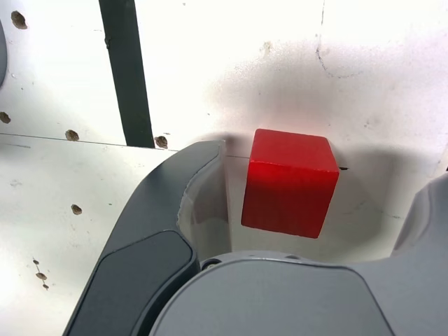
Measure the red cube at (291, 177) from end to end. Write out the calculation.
True span ≈ 5.2 cm
Opposite edges: (283, 231), (299, 135)
Apparent span = √((299 − 283)² + (231 − 135)²) = 97 px
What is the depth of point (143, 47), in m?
0.147
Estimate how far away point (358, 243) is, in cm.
18.1
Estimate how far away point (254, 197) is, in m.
0.130
